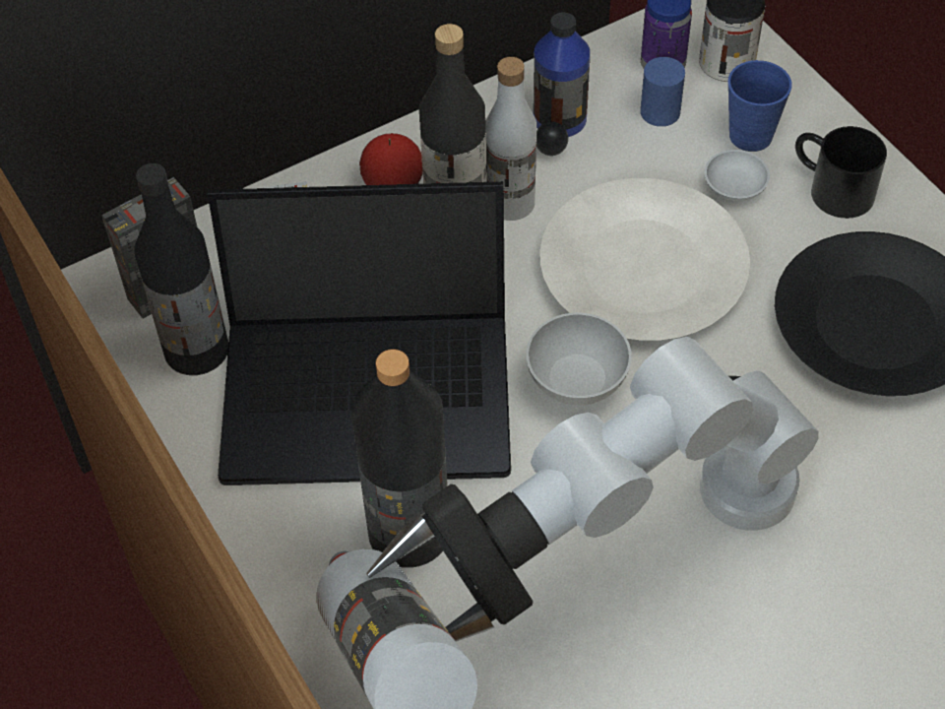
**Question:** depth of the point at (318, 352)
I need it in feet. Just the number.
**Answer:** 6.2

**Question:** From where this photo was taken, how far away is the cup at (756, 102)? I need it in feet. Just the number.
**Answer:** 6.9

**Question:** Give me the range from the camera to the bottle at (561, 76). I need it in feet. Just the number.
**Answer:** 6.6

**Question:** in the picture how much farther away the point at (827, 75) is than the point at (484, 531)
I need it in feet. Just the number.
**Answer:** 5.8

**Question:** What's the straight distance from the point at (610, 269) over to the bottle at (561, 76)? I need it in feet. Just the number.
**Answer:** 0.8

